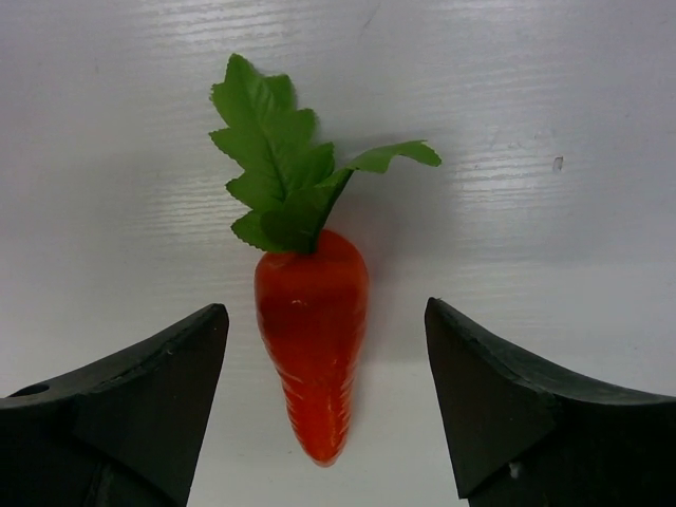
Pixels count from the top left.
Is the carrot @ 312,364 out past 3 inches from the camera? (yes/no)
yes
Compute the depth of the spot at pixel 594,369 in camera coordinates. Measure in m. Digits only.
0.20
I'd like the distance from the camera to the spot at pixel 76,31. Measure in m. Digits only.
0.14
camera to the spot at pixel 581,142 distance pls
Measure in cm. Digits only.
15
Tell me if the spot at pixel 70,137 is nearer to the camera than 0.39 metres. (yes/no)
yes
